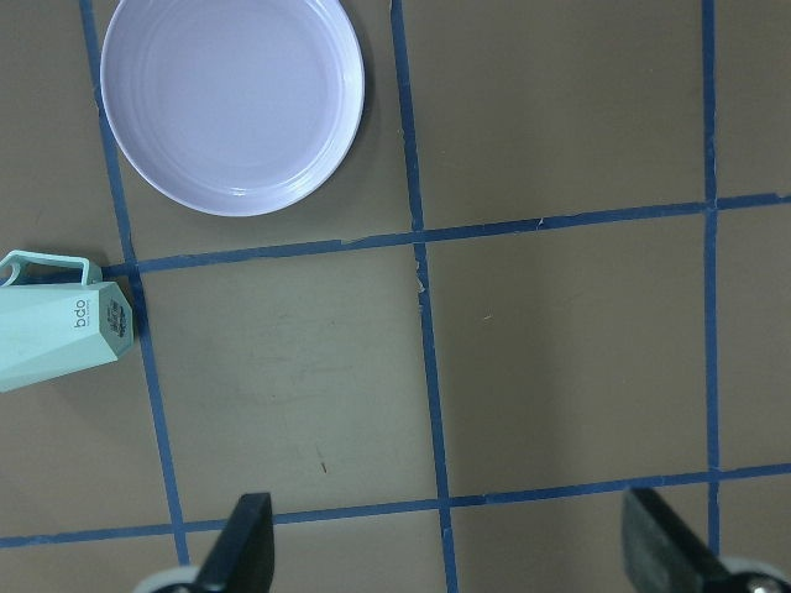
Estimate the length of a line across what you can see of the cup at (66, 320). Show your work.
Real span: about 9.6 cm
Edge pixels: (66, 256), (66, 372)
Span in the image = 372 - 256 = 116 px
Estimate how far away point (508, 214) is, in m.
0.474
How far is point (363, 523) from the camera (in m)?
0.521
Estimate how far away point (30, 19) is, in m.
0.451
